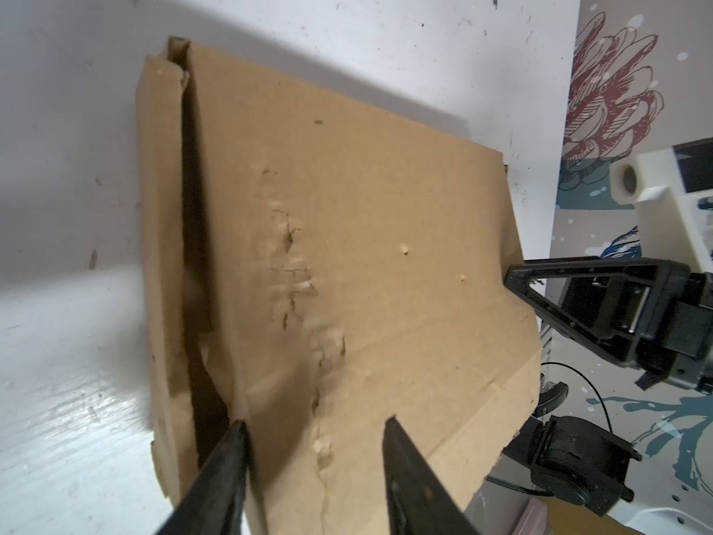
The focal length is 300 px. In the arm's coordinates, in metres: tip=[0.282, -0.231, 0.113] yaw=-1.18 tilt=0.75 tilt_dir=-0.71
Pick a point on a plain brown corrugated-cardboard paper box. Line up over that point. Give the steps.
Plain brown corrugated-cardboard paper box: at (359, 238)
Going straight down, the gripper lands at: (298, 422)
Offset right in the picture: about 0.046 m
Offset up in the picture: about 0.054 m
Picture right, in the arm's axes = (cos(yaw), sin(yaw)) = (cos(-1.18), sin(-1.18)) = (0.381, -0.925)
Picture up, in the arm's axes = (-sin(yaw), cos(yaw)) = (0.925, 0.381)
Move = offset right * picture right + offset up * picture up = 0.046 * (0.381, -0.925) + 0.054 * (0.925, 0.381) = (0.067, -0.022) m
Target = tip + move = (0.282, -0.231) + (0.067, -0.022) = (0.349, -0.253) m
Length of the move = sqrt(0.067^2 + (-0.022)^2) = 0.071 m
Already lined up (within 0.02 m)? 0.071 >= 0.02, so no
